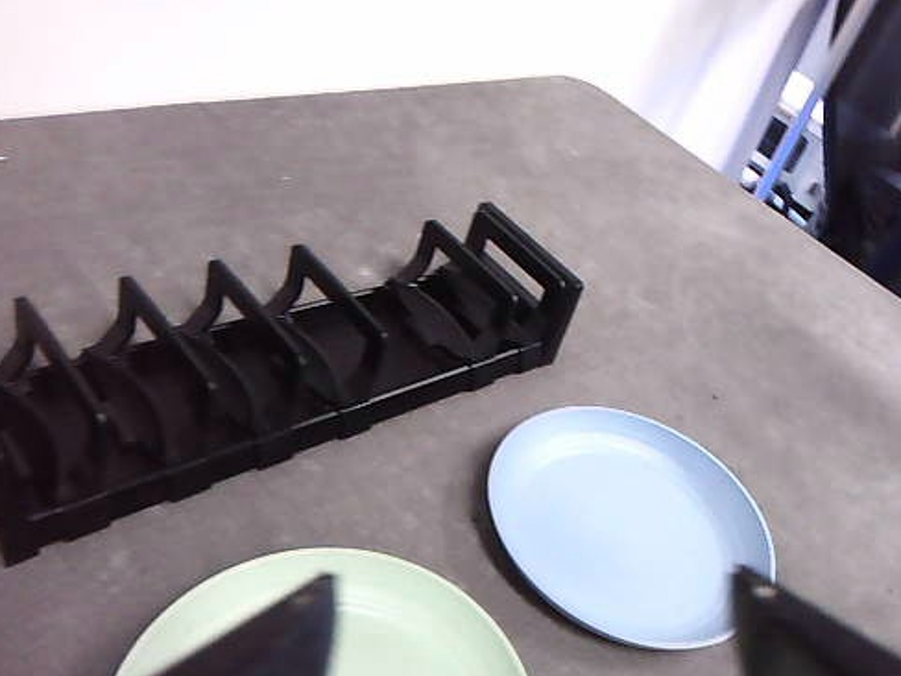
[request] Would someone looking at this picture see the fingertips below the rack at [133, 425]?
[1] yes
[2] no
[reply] 1
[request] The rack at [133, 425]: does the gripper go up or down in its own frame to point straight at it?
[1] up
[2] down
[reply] 2
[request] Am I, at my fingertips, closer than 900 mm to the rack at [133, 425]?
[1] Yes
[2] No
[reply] 1
